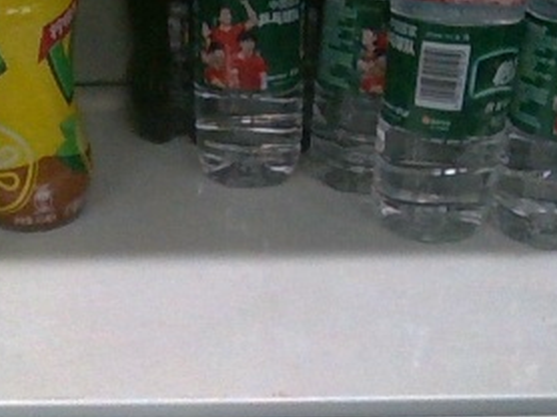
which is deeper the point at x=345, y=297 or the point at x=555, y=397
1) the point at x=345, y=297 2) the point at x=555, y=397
1
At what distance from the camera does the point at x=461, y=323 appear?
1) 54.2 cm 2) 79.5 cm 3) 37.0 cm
3
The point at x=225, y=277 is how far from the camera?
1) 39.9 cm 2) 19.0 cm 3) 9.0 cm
1
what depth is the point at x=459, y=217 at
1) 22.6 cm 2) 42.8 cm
2
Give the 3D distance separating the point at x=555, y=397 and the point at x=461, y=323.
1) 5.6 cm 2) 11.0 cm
1
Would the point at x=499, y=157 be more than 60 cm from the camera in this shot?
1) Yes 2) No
2
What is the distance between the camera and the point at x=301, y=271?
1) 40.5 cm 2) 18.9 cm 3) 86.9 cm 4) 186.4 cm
1
